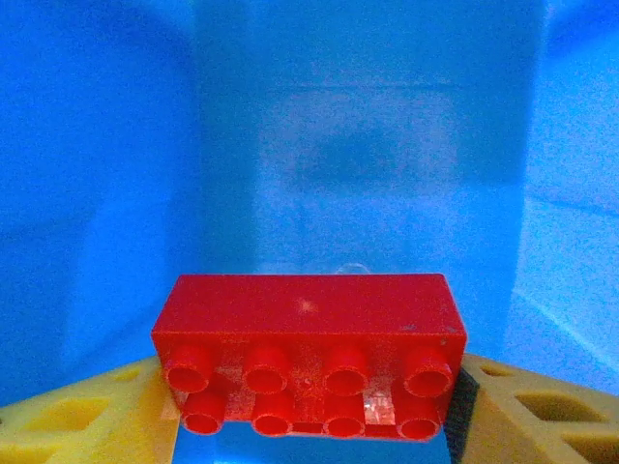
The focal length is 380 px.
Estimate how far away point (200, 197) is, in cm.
15.5
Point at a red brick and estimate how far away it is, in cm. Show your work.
Location: (309, 329)
Opposite edges: (160, 358), (461, 357)
Size in the image = sqrt((461 - 160)^2 + (358 - 357)^2) = 301 px
Actual size ≈ 6.2 cm
Depth = focal length * actual size / size in the image = 380 * 6.2 / 301 = 7.8 cm
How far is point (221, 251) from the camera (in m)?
0.159
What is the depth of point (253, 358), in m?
0.075
